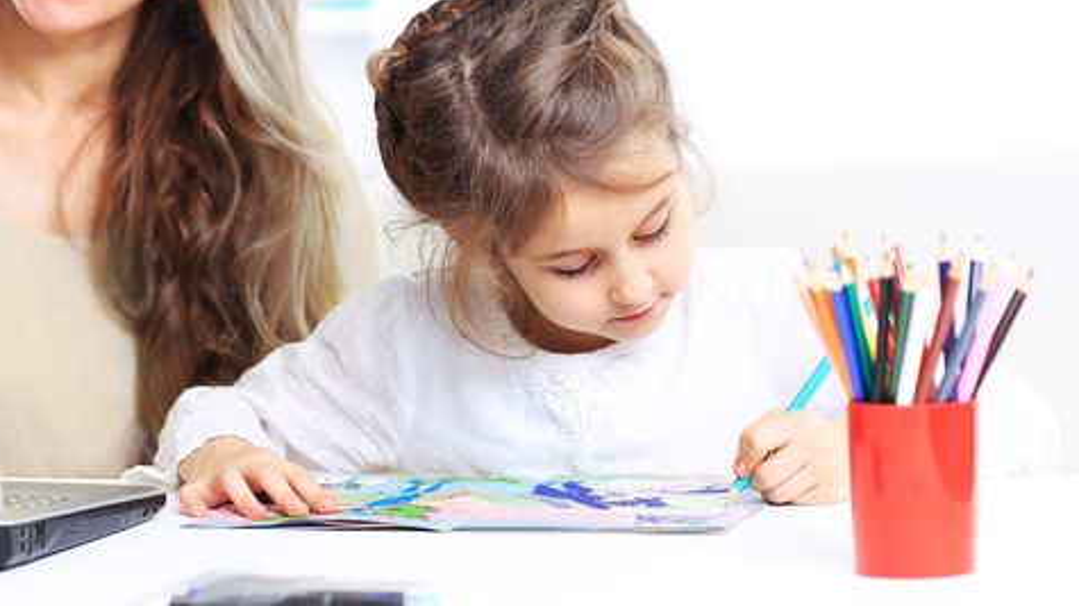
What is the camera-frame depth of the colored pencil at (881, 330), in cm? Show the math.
Edges: (885, 275), (880, 403)
True size parallel to the image plane ≈ 7.6 cm
Size in the image = √((885 − 880)² + (403 − 275)²) = 128 px
Focal length ≈ 2890 px
Depth = focal length × true size / size in the image = 2890 × 7.6 / 128 = 171.6 cm
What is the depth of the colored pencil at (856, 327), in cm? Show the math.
Edges: (849, 271), (868, 400)
True size parallel to the image plane ≈ 7.8 cm
Size in the image = √((868 − 849)² + (400 − 271)²) = 130 px
Depth = focal length × true size / size in the image = 2890 × 7.8 / 130 = 173.4 cm
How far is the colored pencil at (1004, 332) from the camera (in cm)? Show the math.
Edges: (1031, 270), (973, 394)
True size parallel to the image plane ≈ 8.2 cm
Size in the image = √((1031 − 973)² + (394 − 270)²) = 137 px
Depth = focal length × true size / size in the image = 2890 × 8.2 / 137 = 173.0 cm
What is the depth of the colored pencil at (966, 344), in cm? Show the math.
Edges: (989, 272), (939, 402)
True size parallel to the image plane ≈ 8.3 cm
Size in the image = √((989 − 939)² + (402 − 272)²) = 139 px
Depth = focal length × true size / size in the image = 2890 × 8.3 / 139 = 172.6 cm
